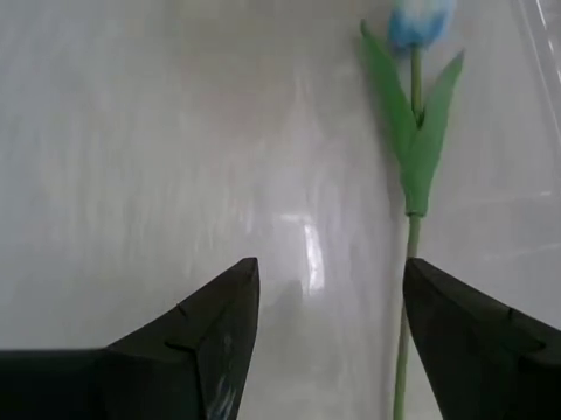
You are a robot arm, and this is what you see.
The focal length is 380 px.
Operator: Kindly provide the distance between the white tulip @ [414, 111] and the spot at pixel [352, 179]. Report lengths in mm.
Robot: 51 mm
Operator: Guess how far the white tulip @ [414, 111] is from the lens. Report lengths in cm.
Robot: 20 cm
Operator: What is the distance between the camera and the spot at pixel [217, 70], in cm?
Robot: 19 cm
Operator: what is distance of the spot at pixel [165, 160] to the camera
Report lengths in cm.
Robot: 17 cm
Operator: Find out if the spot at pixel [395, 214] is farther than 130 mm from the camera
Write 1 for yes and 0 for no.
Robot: 1
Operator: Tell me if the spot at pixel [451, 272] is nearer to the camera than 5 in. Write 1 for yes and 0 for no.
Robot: 0
